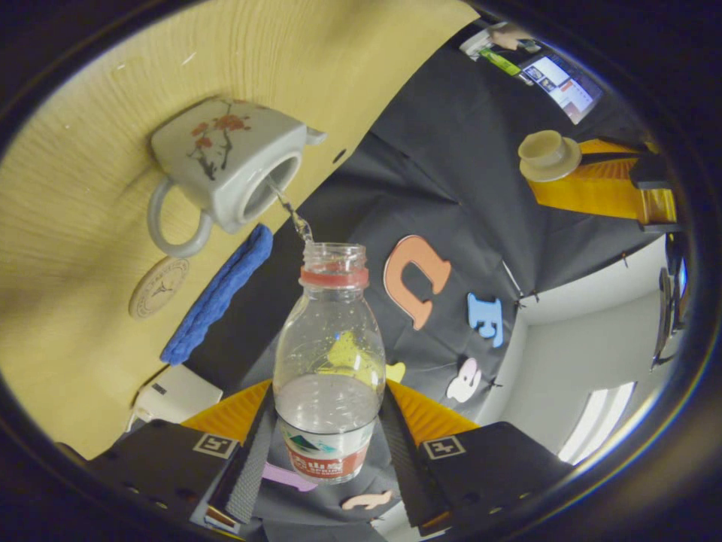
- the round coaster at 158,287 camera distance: 6.8 in.
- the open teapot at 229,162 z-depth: 3.0 in.
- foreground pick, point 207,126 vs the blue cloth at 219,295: Point 207,126.
